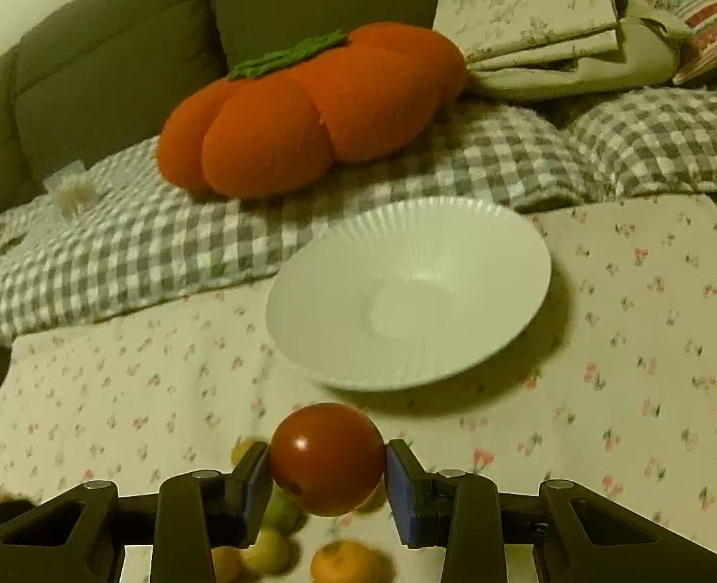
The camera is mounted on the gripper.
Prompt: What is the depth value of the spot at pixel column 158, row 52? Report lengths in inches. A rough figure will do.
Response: Roughly 35 inches.

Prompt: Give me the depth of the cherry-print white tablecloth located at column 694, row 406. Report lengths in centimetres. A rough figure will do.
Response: It's 25 centimetres away.

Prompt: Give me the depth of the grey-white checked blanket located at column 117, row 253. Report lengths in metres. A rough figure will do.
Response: I'd say 0.53 metres.

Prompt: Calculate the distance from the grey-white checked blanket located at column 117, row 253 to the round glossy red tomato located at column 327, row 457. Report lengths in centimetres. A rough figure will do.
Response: Looks like 49 centimetres.

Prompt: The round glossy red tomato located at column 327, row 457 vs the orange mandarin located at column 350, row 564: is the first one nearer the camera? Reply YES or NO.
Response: YES

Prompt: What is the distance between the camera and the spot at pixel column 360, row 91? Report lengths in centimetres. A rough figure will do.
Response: That's 44 centimetres.

